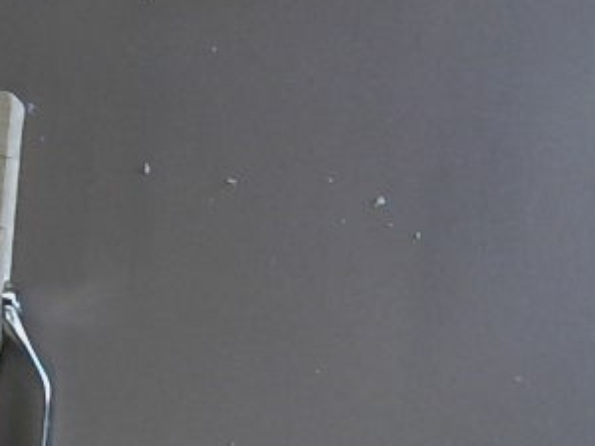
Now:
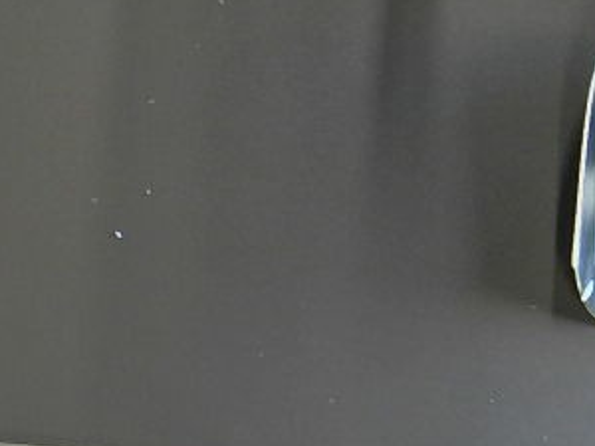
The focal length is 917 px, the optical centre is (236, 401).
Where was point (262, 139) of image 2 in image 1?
out of view
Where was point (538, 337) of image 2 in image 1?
out of view
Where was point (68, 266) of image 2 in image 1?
out of view
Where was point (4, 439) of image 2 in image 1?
out of view
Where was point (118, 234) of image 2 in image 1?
out of view
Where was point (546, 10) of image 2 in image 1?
out of view
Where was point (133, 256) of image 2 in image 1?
out of view
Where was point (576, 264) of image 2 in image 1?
out of view
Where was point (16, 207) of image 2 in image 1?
out of view
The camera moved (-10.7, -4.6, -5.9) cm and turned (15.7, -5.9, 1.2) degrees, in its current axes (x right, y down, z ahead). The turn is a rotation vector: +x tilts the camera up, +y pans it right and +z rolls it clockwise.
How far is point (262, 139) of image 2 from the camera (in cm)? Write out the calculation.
Match in image 1: out of view, so can't triangulate
Depth by eye: about 41.5 cm
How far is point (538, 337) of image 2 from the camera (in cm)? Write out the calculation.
Match in image 1: out of view, so can't triangulate
Depth by eye: about 39.5 cm
